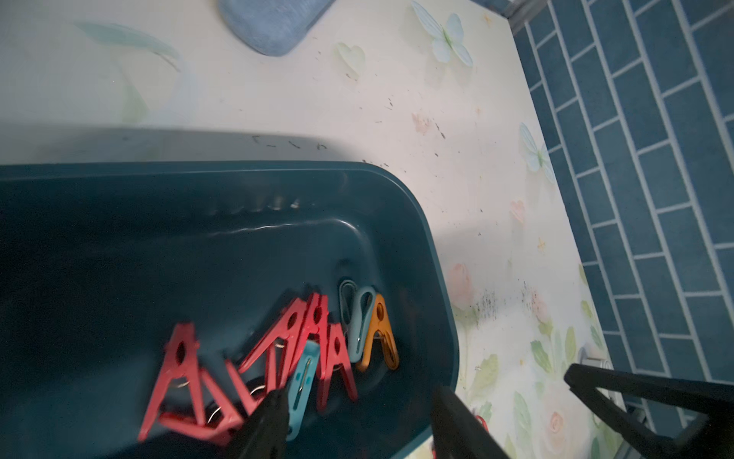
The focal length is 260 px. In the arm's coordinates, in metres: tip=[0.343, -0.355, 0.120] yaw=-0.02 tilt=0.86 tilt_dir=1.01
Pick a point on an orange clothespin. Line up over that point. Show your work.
Orange clothespin: at (380, 321)
Where the gripper would land: (288, 355)
Gap right in the image ≈ 0.072 m
Gap up in the image ≈ 0.019 m
Image right, in the arm's axes = (cos(yaw), sin(yaw)) = (cos(-0.02), sin(-0.02)) = (1.000, -0.020)
Image up, in the arm's axes = (-sin(yaw), cos(yaw)) = (0.020, 1.000)
Move = gap right × image right + gap up × image up = 0.072 × (1.000, -0.020) + 0.019 × (0.020, 1.000) = (0.072, 0.018) m
New position = tip + move = (0.343, -0.355) + (0.072, 0.018) = (0.415, -0.337) m
Distance to move = √(0.072² + 0.018²) = 0.074 m
Already lined up (within 0.02 m)? 0.074 ≥ 0.02, so no
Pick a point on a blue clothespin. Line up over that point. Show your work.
Blue clothespin: at (302, 380)
Where the gripper would land: (288, 355)
Gap right in the image ≈ 0.008 m
Gap up in the image ≈ -0.014 m
Image right, in the arm's axes = (cos(yaw), sin(yaw)) = (cos(-0.02), sin(-0.02)) = (1.000, -0.020)
Image up, in the arm's axes = (-sin(yaw), cos(yaw)) = (0.020, 1.000)
Move = gap right × image right + gap up × image up = 0.008 × (1.000, -0.020) + (-0.014) × (0.020, 1.000) = (0.008, -0.014) m
New position = tip + move = (0.343, -0.355) + (0.008, -0.014) = (0.351, -0.369) m
Distance to move = √(0.008² + (-0.014)²) = 0.016 m
Already lined up (within 0.02 m)? 0.016 < 0.02, so yes
